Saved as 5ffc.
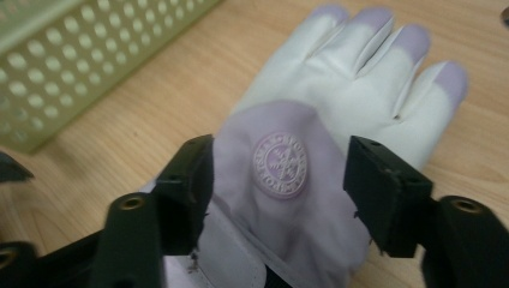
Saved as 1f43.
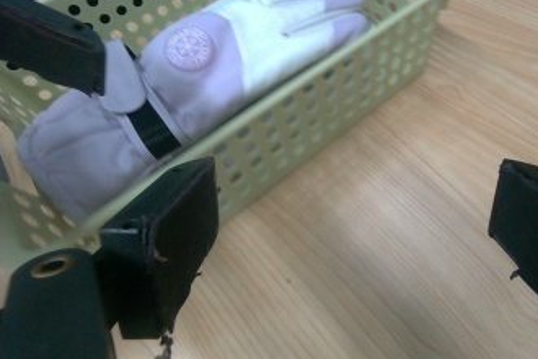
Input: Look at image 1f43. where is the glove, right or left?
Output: Left.
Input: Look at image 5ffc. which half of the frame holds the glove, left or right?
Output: Right.
